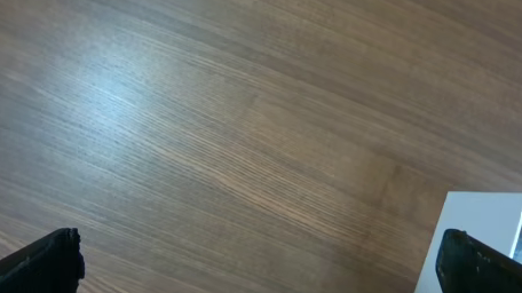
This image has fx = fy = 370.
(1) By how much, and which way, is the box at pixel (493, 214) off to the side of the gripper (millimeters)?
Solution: right by 198 mm
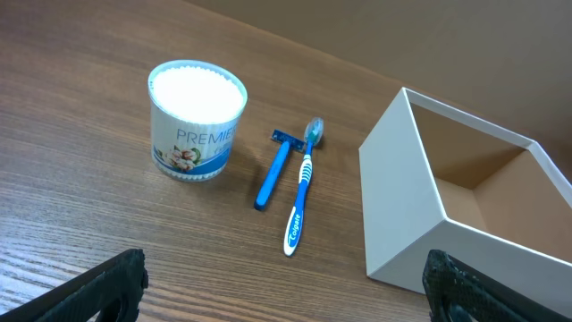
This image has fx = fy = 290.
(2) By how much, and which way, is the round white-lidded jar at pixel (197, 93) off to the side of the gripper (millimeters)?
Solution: left by 73 mm
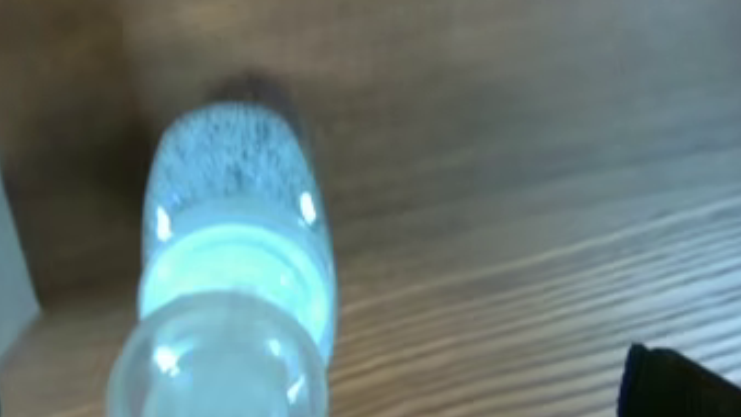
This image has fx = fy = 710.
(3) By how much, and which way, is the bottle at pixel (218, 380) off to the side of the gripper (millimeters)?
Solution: left by 20 mm
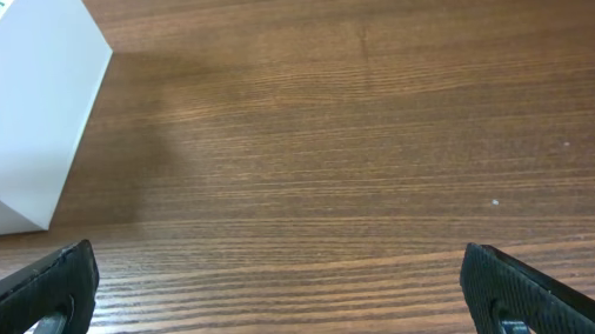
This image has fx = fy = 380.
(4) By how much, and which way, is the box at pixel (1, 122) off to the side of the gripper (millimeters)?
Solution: left by 172 mm
